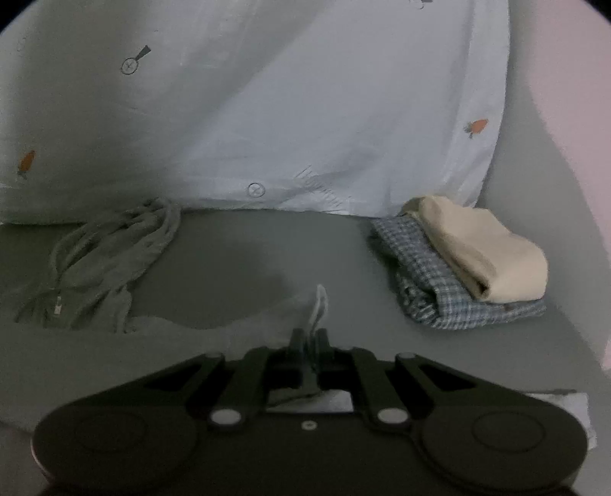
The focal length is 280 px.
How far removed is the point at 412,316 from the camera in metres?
0.346

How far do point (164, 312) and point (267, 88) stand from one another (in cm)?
32.4

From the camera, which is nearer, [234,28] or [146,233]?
[234,28]

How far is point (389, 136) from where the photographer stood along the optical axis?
0.406 m

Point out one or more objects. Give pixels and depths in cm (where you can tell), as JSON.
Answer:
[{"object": "pale duvet", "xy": [306, 115], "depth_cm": 36.9}, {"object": "plain pinkish wall", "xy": [565, 115]}, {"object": "grey bed sheet", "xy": [267, 244], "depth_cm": 42.6}]

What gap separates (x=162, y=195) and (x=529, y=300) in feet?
2.021

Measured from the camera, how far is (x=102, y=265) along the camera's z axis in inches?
12.22

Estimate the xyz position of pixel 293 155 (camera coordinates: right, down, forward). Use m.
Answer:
(-0.028, -0.171, 0.413)

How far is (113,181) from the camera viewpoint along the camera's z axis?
0.368m

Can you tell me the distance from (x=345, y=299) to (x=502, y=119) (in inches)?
18.10

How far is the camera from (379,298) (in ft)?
1.203

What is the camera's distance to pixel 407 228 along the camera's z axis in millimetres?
404

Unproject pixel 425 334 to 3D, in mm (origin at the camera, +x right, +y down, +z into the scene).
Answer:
(143, 84, 327)

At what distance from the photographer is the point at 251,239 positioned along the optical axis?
1.406 feet

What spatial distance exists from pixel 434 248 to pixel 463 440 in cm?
35.8

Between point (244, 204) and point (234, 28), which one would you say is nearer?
point (234, 28)

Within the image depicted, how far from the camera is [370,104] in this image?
1.204ft
